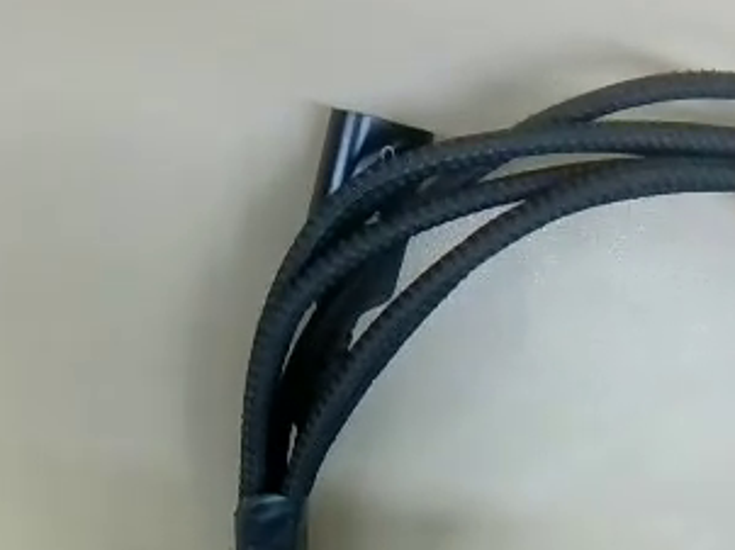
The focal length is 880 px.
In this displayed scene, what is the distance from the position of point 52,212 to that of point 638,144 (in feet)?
0.327

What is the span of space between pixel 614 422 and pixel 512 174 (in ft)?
0.191

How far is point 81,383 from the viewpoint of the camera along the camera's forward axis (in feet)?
0.511

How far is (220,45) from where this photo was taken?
14.9 centimetres

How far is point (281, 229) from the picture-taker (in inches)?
6.14

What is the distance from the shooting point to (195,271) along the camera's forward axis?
15.5 centimetres

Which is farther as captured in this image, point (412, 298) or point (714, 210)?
point (714, 210)

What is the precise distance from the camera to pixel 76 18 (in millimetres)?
145

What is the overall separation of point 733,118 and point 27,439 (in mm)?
146

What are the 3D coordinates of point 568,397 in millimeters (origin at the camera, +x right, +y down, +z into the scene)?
(39, 23, 167)

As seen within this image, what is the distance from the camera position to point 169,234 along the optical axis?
15.3 cm

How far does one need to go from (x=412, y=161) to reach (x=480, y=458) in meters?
0.064

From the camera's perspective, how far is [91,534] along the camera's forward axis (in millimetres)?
161

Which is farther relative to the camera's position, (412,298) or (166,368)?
(166,368)

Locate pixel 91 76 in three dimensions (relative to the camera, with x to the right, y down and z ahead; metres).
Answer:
(-0.048, -0.036, 0.147)

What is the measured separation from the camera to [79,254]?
0.499 ft

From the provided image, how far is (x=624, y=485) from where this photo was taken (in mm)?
172

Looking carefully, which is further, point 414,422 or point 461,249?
point 414,422

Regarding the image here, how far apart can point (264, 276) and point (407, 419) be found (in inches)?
1.50

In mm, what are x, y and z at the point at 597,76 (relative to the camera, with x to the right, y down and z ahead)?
(43, -37, 158)

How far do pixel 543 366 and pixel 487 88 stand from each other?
0.173 ft
